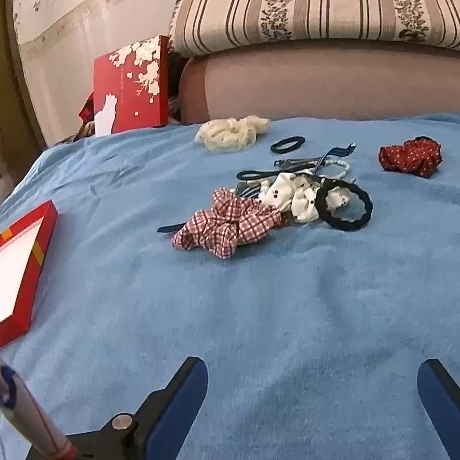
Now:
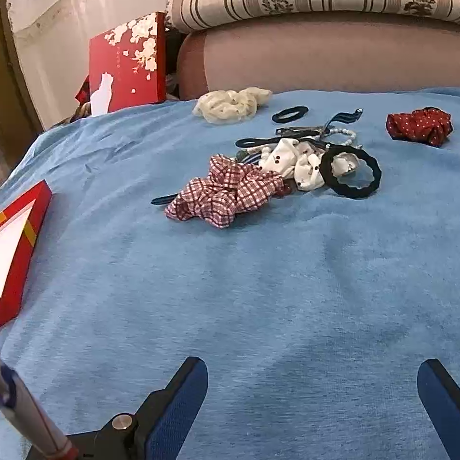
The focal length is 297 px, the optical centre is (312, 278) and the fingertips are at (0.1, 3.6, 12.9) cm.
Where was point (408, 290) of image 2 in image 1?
[393, 318]
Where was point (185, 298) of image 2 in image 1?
[191, 324]
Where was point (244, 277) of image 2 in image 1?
[245, 306]
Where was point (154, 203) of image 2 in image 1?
[159, 231]
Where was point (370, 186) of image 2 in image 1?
[362, 219]
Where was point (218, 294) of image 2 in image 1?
[221, 321]
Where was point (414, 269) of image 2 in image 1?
[400, 298]
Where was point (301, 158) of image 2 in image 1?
[297, 192]
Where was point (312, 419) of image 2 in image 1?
[306, 433]
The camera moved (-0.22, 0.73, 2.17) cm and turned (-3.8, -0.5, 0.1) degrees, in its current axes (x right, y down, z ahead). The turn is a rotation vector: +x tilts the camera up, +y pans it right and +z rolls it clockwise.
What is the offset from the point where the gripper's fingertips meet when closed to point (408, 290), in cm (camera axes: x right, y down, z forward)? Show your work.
In image 1: (393, 318)
Lens distortion: small
With the camera's turn undone = (393, 318) rotated by (3.8, 0.5, -0.1) degrees = (395, 298)
Parallax in x = 395 - 408 = -13 px
Pixels from centre = 395 - 312 = 83 px
Depth = (focal length × move right - pixels from centre × move ahead) / parallax = (297 × (-0.22) - 83 × 2.17) / (-13) = (-65.34 - 180.11) / (-13) = -245.45 / (-13) = 18.9 cm
Right of the camera ≈ 6.3 cm
Down from the camera ≈ 0.8 cm
From the fingertips = (right, down, depth) - fingertips = (6.3, 0.8, 18.9) - (0.1, 3.6, 12.9) = (6.2, -2.8, 6.0) cm
Between the fingers? no
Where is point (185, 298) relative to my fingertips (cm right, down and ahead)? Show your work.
In image 1: (191, 324)
Lens distortion: small
With the camera's turn undone = (191, 324) rotated by (3.8, 0.5, -0.1) degrees = (195, 304)
Parallax in x = 195 - 185 = 10 px
Pixels from centre = 195 - 312 = -117 px
Depth = (focal length × move right - pixels from centre × move ahead) / parallax = (297 × (-0.22) - (-117) × 2.17) / 10 = (-65.34 - (-253.89)) / 10 = 188.55 / 10 = 18.9 cm
Right of the camera ≈ -8.7 cm
Down from the camera ≈ 1.4 cm
From the fingertips = (right, down, depth) - fingertips = (-8.7, 1.4, 18.9) - (0.1, 3.6, 12.9) = (-8.8, -2.2, 6.0) cm
Between the fingers? no
